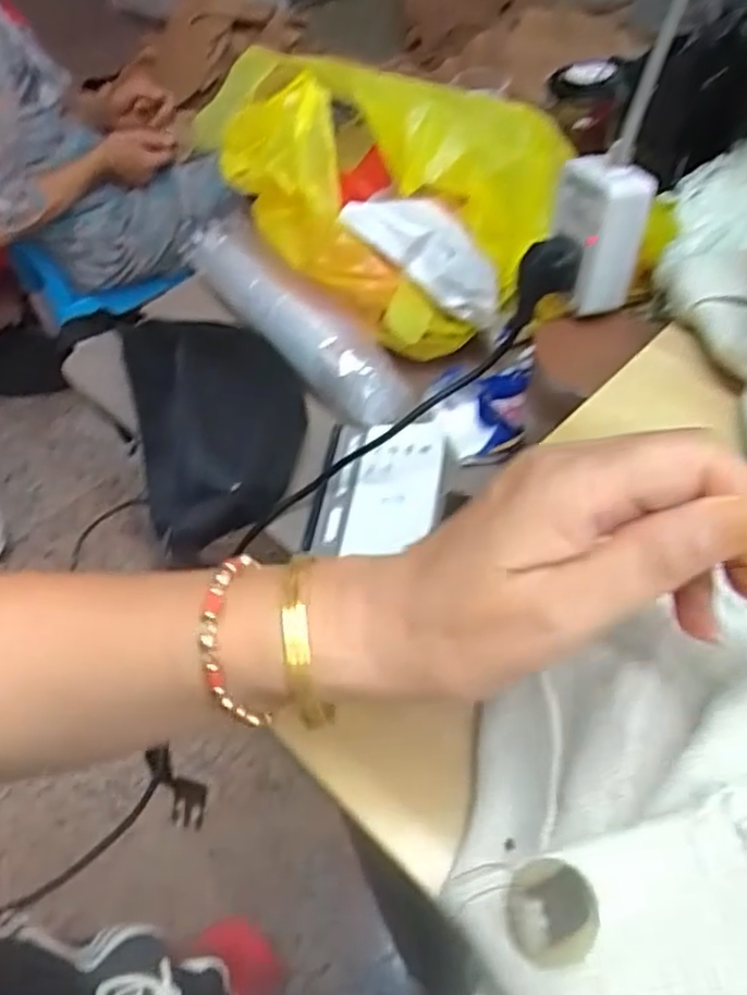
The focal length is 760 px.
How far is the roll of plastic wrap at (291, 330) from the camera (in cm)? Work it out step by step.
Edges: (206, 230), (398, 419)
Physical size: about 25.3 cm
Size in the image = sqrt((398 - 206)^2 + (419 - 230)^2) = 269 px
Distance = focal length * physical size / size in the image = 760 * 25.3 / 269 = 71.5 cm
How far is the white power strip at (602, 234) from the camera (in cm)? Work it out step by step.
Edges: (616, 164), (576, 316)
Physical size: about 10.3 cm
Size in the image = sqrt((616 - 576)^2 + (316 - 164)^2) = 157 px
Distance = focal length * physical size / size in the image = 760 * 10.3 / 157 = 49.9 cm
